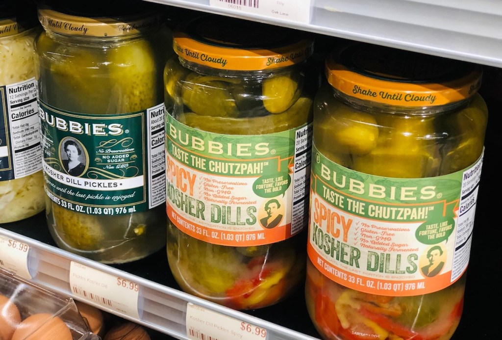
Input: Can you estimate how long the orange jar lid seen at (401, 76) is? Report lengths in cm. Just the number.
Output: 8.7
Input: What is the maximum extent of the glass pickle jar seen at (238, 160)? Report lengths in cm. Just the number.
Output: 17.7
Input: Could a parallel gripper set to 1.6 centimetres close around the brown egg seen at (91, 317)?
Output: No.
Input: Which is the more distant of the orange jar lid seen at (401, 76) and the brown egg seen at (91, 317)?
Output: brown egg
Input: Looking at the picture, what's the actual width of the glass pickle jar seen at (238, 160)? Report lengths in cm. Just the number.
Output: 8.7
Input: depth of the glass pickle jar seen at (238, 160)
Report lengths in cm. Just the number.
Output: 56.0
